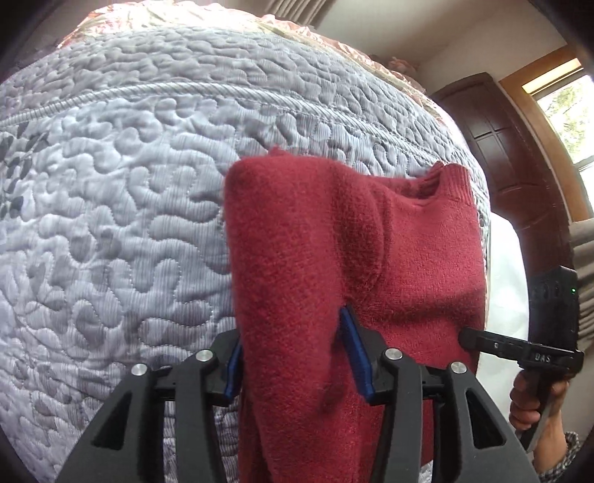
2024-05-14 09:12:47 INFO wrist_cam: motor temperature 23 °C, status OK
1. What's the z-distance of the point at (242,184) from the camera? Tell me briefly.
Roughly 0.097m from the viewpoint.
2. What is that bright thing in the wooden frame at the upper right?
A window
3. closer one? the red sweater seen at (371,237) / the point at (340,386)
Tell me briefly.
The point at (340,386), it seems.
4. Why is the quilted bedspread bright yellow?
The quilted bedspread isn't yellow; it's a pale grey.
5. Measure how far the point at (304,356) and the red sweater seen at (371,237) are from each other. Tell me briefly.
Best guess: 0.075m.
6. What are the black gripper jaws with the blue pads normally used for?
Grasping and holding objects
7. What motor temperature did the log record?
23 °C
